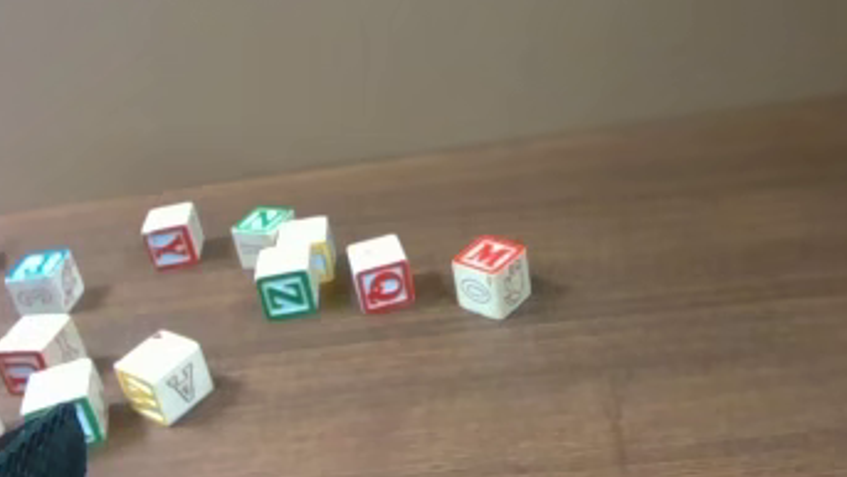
[INFO] the animal cube @ (164, 371) observed depth: 381 millimetres
[INFO] width (the animal cube @ (164, 371)): 40 millimetres
